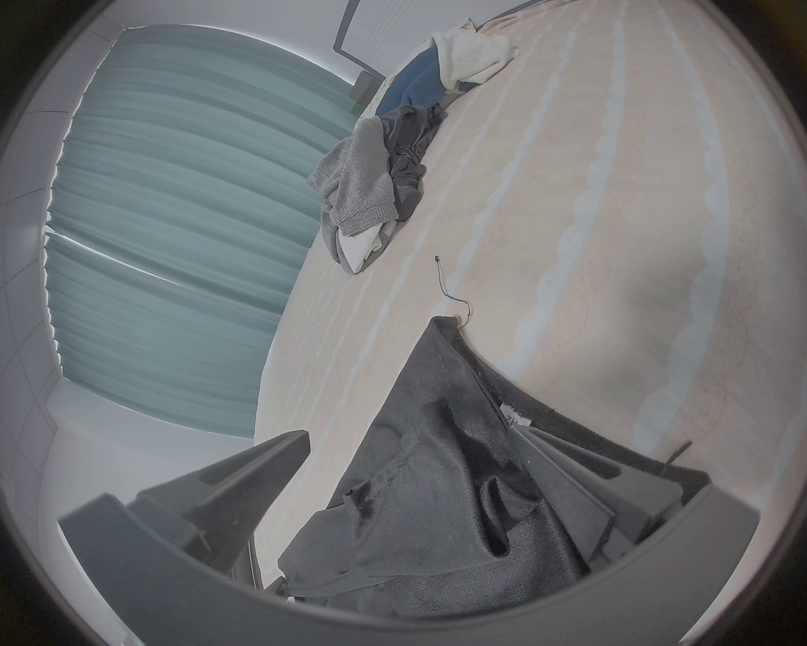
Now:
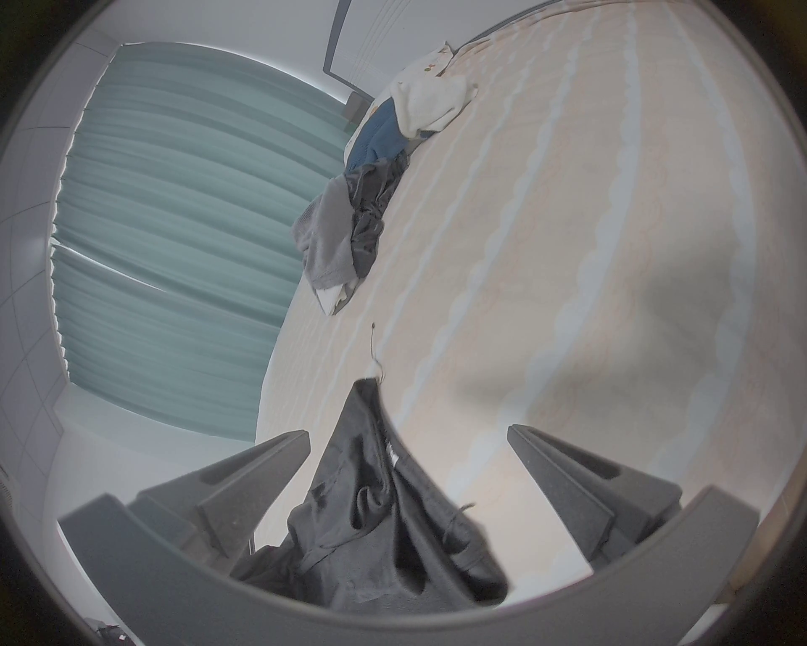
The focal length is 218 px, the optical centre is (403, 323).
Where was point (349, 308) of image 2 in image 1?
[386, 257]
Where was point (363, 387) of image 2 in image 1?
[442, 328]
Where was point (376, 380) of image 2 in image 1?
[457, 320]
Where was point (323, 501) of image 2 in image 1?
[369, 508]
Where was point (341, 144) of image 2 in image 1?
[347, 125]
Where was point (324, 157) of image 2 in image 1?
[330, 138]
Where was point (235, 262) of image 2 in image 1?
[234, 246]
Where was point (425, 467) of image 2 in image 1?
[589, 421]
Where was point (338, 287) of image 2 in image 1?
[375, 228]
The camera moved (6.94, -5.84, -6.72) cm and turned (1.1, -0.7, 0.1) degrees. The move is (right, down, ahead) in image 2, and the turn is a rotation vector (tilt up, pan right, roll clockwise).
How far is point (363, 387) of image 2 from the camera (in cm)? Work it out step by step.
Match in image 1: (442, 328)
Lens distortion: small
With the camera's turn undone = (442, 328) rotated by (-1.1, 0.7, -0.1) degrees = (445, 332)
Disparity in x = 445 − 363 = 82 px
Pixels from centre = 445 − 403 = 42 px
Depth = (focal length × move right − pixels from centre × move ahead) ÷ disparity = (218 × 6.94 − 42 × (-6.72)) ÷ 82 = (1512.92 − (-282.24)) ÷ 82 = 1795.16 ÷ 82 = 21.9 cm
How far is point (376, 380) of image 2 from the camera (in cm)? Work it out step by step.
Match in image 1: (457, 320)
Lens distortion: small
With the camera's turn undone = (457, 320) rotated by (-1.1, 0.7, -0.1) degrees = (460, 324)
Disparity in x = 460 − 376 = 84 px
Pixels from centre = 460 − 403 = 57 px
Depth = (focal length × move right − pixels from centre × move ahead) ÷ disparity = (218 × 6.94 − 57 × (-6.72)) ÷ 84 = (1512.92 − (-383.04)) ÷ 84 = 1895.96 ÷ 84 = 22.6 cm
